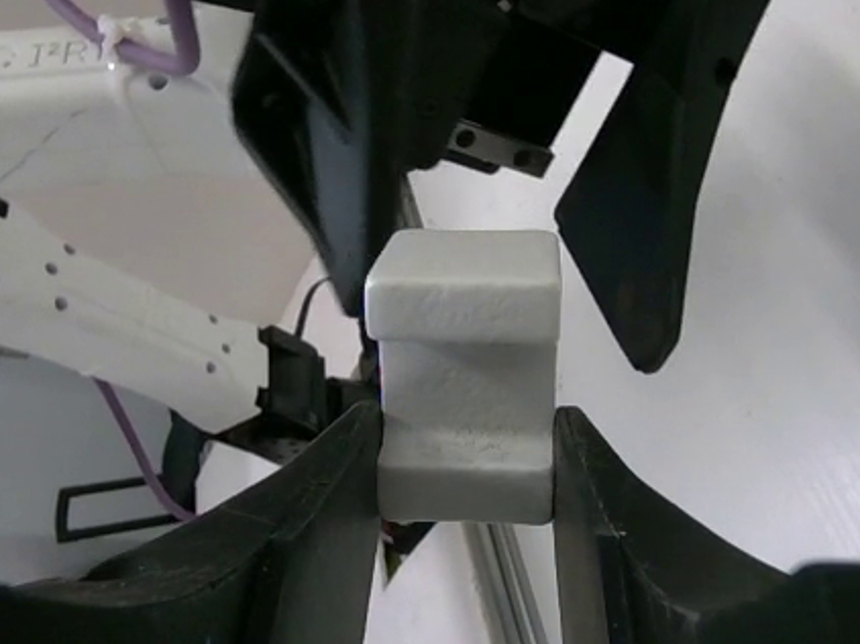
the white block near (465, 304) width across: 3 centimetres
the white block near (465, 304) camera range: 12 centimetres
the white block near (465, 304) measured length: 5 centimetres
